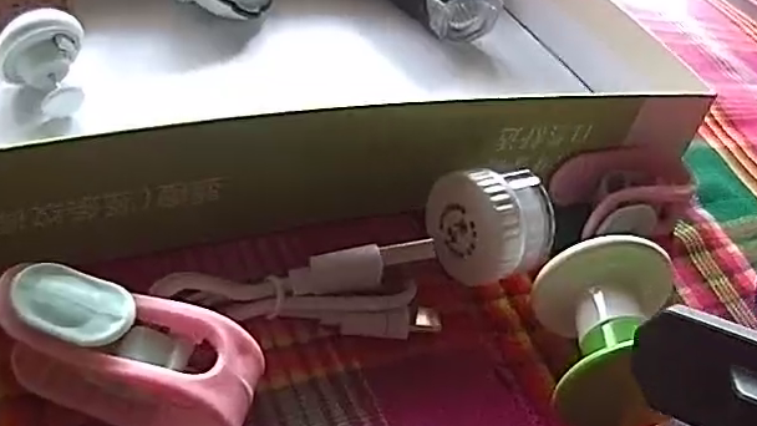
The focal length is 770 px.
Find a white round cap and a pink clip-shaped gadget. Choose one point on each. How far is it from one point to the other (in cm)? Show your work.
White round cap: pixel (488, 224), depth ≈ 16.3 cm
Pink clip-shaped gadget: pixel (121, 351), depth ≈ 13.0 cm
Difference across the image ≈ 7.7 cm
Depth difference = 16.3 − 13.0 = 3.3 cm
Distance = √(difference across the image² + depth difference²) = √(7.7² + 3.3²) = 8.4 cm
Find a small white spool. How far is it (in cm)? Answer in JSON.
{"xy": [40, 52], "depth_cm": 18.5}
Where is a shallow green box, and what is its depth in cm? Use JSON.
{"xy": [252, 208], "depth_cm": 16.8}
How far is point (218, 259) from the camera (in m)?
0.171
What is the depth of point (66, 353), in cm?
12.7
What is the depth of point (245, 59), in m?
0.226
